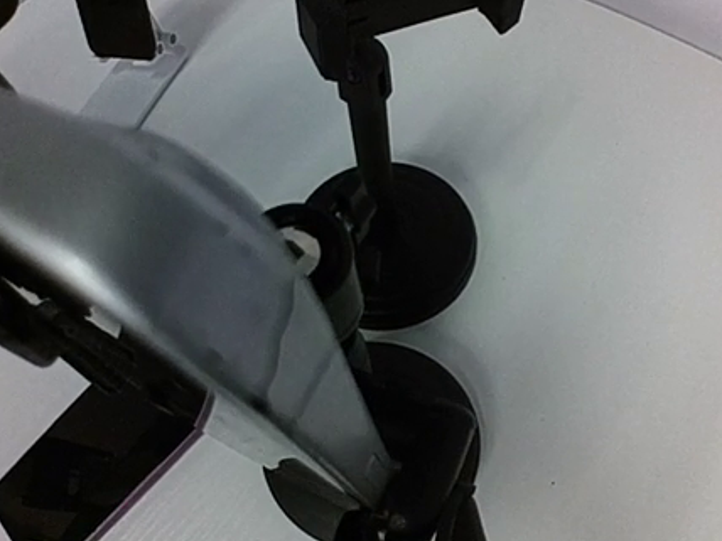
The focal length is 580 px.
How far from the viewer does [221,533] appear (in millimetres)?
279

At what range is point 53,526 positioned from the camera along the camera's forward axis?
27.8 centimetres

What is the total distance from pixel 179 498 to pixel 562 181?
1.007 feet

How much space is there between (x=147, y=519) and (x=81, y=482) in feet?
0.146

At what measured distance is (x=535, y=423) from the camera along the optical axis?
0.960ft

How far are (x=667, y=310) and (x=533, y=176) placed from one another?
126 mm

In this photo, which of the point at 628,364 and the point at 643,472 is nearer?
the point at 643,472

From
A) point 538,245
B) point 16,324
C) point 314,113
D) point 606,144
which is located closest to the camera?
point 16,324

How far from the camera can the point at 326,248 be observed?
0.127 m

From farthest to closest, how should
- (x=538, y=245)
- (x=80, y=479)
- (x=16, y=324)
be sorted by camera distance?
(x=538, y=245) → (x=80, y=479) → (x=16, y=324)

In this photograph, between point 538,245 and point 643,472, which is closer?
point 643,472

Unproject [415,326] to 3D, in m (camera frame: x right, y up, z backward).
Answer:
(0.031, -0.032, -0.328)

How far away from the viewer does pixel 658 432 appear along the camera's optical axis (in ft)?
0.918

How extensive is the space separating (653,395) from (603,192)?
0.141 m

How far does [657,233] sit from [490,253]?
113 millimetres

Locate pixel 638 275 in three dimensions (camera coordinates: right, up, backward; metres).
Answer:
(0.170, -0.004, -0.328)

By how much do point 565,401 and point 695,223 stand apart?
158mm

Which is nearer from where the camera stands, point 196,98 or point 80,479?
point 80,479

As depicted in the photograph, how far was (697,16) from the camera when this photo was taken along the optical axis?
1.417 feet

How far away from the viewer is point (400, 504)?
0.282 feet

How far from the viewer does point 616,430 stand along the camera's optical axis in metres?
0.284

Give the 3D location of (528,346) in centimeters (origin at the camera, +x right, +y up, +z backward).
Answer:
(9.4, -4.3, -31.5)

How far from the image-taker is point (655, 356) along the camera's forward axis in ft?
0.989
